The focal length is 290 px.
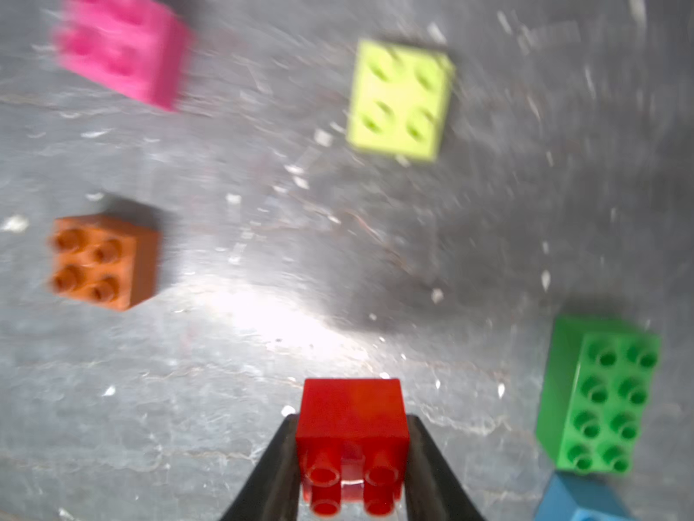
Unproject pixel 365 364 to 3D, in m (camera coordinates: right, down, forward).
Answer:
(0.009, 0.050, 0.150)

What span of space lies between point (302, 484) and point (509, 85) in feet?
0.507

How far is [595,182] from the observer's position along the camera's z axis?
0.409ft

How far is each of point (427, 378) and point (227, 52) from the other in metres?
0.168

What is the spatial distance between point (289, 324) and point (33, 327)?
0.136m

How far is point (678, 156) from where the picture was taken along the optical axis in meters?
0.120

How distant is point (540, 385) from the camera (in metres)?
0.146

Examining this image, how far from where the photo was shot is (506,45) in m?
0.117

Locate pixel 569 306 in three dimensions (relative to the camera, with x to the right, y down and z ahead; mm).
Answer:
(108, 21, 137)

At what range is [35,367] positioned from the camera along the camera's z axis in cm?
16.3

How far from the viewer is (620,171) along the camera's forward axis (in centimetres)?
12.3

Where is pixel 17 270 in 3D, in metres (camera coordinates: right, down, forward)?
(-0.166, 0.005, 0.152)

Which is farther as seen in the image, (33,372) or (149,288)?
(33,372)

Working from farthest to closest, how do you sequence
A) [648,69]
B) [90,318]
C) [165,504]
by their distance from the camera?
[165,504] > [90,318] > [648,69]

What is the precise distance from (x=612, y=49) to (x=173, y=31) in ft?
0.569

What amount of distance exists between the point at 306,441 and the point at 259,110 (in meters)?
0.120

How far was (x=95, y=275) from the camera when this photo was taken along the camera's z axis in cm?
12.9

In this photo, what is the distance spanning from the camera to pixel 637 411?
0.125 metres

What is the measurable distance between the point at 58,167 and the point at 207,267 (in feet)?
0.258

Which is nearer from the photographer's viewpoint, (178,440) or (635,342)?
(635,342)

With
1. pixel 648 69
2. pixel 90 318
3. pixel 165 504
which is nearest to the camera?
pixel 648 69

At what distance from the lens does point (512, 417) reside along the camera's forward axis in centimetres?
15.1

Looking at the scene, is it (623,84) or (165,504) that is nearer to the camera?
(623,84)
